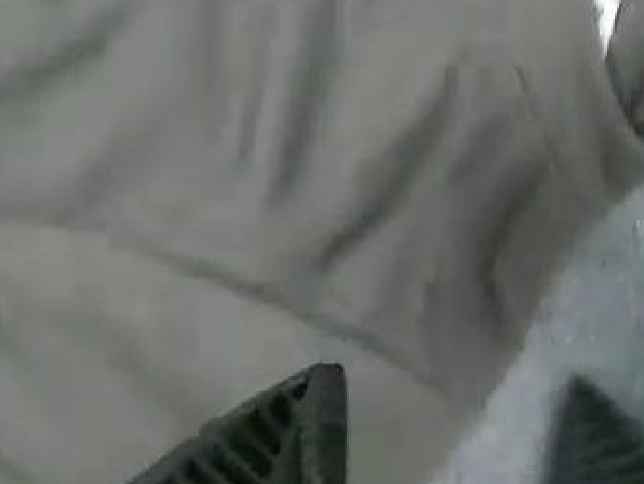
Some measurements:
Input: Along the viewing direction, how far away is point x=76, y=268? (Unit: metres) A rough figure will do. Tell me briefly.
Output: The distance between the lens and point x=76, y=268 is 0.20 metres.
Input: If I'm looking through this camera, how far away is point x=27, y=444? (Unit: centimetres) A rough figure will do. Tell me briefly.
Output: Measured from the camera, point x=27, y=444 is 20 centimetres away.
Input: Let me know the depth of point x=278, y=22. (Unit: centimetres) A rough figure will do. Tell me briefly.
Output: The distance from the camera to point x=278, y=22 is 20 centimetres.
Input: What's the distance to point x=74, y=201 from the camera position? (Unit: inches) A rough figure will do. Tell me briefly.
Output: From the viewpoint of this photo, point x=74, y=201 is 8 inches away.
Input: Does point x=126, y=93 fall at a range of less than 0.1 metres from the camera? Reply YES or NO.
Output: NO.
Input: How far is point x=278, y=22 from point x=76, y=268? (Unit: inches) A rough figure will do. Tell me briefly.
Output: Between point x=278, y=22 and point x=76, y=268, the distance is 3 inches.
